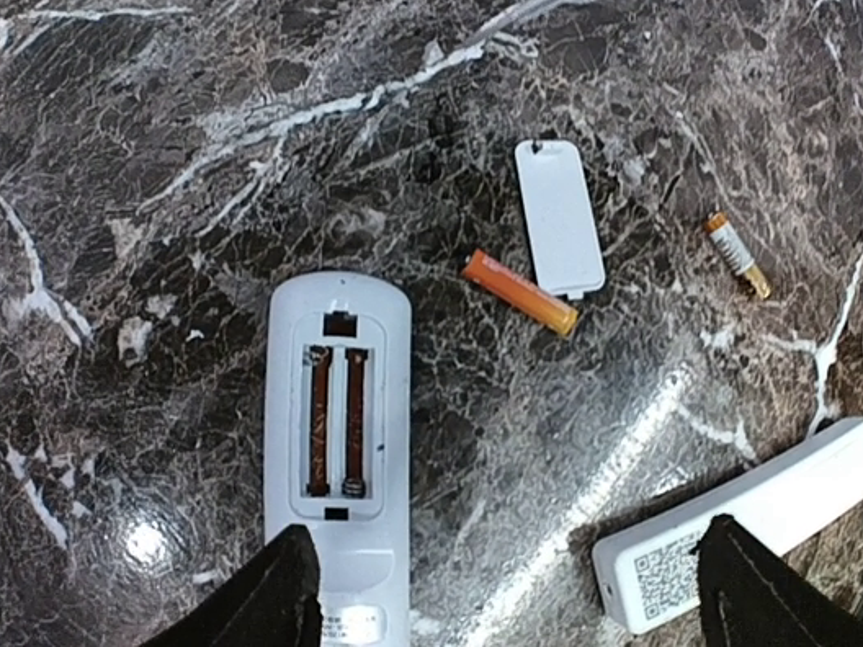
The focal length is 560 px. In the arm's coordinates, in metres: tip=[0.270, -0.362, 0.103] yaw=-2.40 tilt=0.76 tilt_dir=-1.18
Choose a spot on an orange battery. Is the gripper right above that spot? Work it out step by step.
Orange battery: at (484, 270)
Where the gripper would land: (426, 493)
Error right in the picture ≈ 0.018 m
Error up in the picture ≈ 0.076 m
Picture right, in the arm's axes = (cos(yaw), sin(yaw)) = (cos(-2.40), sin(-2.40)) = (-0.737, -0.675)
Picture up, in the arm's axes = (-sin(yaw), cos(yaw)) = (0.675, -0.737)
Move = error right × picture right + error up × picture up = 0.018 × (-0.737, -0.675) + 0.076 × (0.675, -0.737) = (0.038, -0.068) m
Goal = tip + move = (0.270, -0.362) + (0.038, -0.068) = (0.308, -0.430) m
Distance to move = √(0.038² + (-0.068)²) = 0.078 m
Lined up (within 0.02 m)? 0.078 ≥ 0.02, so no
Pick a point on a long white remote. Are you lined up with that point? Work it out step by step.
Long white remote: at (339, 327)
Where the gripper would land: (426, 493)
Error right in the picture ≈ -0.030 m
Error up in the picture ≈ 0.052 m
Picture right, in the arm's axes = (cos(yaw), sin(yaw)) = (cos(-2.40), sin(-2.40)) = (-0.737, -0.675)
Picture up, in the arm's axes = (-sin(yaw), cos(yaw)) = (0.675, -0.737)
Move = error right × picture right + error up × picture up = -0.030 × (-0.737, -0.675) + 0.052 × (0.675, -0.737) = (0.057, -0.018) m
Goal = tip + move = (0.270, -0.362) + (0.057, -0.018) = (0.327, -0.380) m
Distance to move = √(0.057² + (-0.018)²) = 0.060 m
Lined up (within 0.02 m)? 0.060 ≥ 0.02, so no
